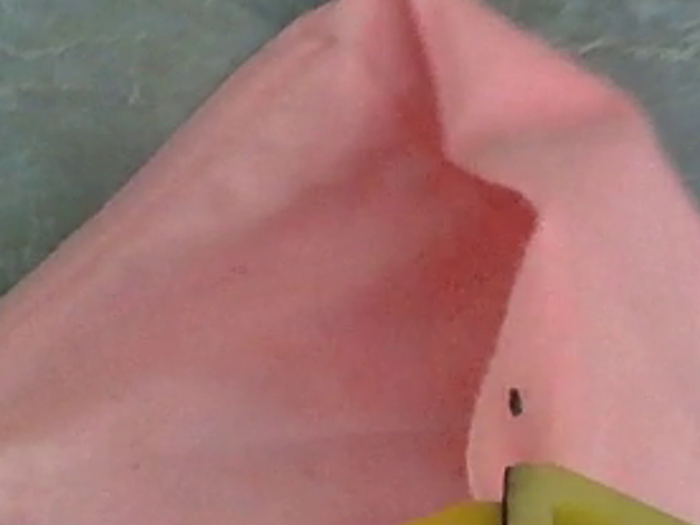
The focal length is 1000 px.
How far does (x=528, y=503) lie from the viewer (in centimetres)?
8.6

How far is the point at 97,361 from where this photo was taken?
183mm

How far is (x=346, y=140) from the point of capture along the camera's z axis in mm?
188

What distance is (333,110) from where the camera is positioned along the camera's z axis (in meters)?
0.186

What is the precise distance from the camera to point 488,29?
18.7 centimetres

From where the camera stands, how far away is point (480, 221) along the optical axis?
199 millimetres

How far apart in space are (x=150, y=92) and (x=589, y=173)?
3.32 inches

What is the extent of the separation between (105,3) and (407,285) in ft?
0.251

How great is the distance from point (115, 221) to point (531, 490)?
0.114 meters

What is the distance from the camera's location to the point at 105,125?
18.4 centimetres

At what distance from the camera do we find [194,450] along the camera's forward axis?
190 mm

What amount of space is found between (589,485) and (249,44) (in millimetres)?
123

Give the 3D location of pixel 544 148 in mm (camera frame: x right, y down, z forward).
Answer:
(38, -22, 190)

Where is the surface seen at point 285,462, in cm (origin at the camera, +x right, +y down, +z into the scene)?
(-1.1, 3.7, 19.5)

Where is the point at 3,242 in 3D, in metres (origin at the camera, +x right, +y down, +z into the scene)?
(-0.059, -0.004, 0.182)

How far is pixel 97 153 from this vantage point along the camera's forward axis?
0.184 meters

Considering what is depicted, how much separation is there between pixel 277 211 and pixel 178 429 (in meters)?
0.043

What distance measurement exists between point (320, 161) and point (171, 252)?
0.031m
